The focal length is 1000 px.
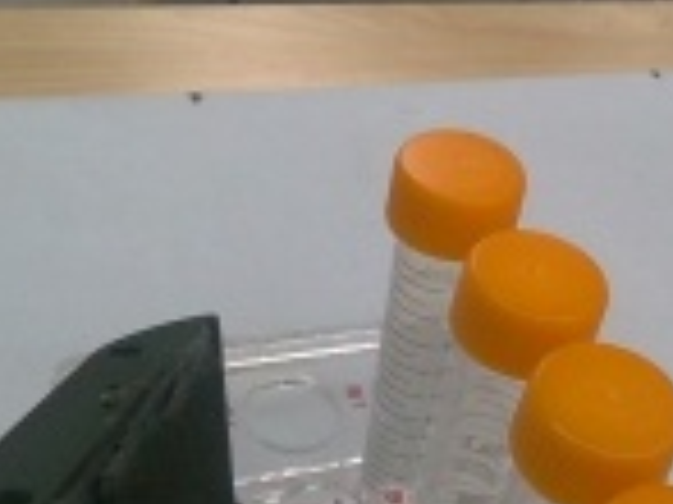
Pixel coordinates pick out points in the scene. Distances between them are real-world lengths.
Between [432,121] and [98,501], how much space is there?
0.330 m

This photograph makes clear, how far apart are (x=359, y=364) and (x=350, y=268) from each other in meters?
0.131

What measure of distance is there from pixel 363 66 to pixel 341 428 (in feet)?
0.976

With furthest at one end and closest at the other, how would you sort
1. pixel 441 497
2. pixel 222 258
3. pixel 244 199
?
pixel 244 199 > pixel 222 258 > pixel 441 497

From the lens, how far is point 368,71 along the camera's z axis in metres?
0.451

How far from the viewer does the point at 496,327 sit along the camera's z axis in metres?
0.132

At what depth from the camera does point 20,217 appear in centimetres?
32.2

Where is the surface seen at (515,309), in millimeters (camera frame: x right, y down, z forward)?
(24, 8, 130)

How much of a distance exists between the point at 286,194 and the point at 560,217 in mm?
96

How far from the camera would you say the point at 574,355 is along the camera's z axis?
0.124m

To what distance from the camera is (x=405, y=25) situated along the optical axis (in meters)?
0.487

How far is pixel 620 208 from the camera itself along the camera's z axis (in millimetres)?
358

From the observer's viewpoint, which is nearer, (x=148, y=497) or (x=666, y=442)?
(x=148, y=497)

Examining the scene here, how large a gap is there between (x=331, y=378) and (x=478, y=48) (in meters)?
0.325

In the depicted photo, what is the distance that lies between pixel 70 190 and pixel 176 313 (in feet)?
0.211

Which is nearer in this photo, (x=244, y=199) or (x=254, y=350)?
(x=254, y=350)

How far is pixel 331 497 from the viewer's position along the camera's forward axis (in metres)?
0.167

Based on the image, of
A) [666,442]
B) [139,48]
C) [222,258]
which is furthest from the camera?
[139,48]

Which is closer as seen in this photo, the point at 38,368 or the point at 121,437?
the point at 121,437

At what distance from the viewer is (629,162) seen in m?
0.382

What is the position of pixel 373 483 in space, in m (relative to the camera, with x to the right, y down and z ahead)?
(0.007, 0.040, 0.170)

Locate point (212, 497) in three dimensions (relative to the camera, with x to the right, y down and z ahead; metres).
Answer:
(-0.011, 0.022, 0.089)

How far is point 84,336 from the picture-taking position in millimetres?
286
